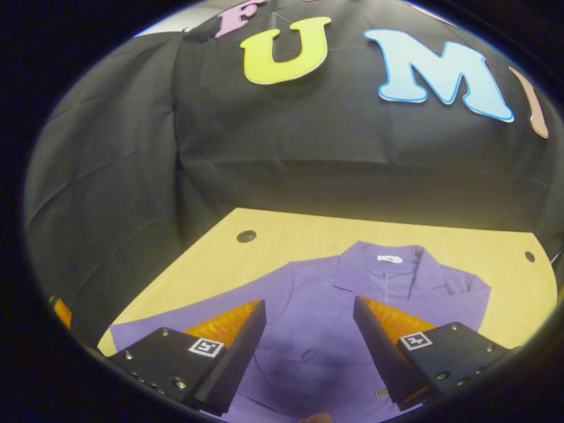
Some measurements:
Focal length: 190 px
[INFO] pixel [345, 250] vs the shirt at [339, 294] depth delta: 111 mm.
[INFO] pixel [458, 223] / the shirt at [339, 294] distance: 413 mm.
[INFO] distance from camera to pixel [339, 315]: 240 mm.
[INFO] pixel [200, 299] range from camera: 313 mm.
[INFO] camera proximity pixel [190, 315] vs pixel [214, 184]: Pixel [190, 315].
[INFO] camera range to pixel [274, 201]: 602 mm.
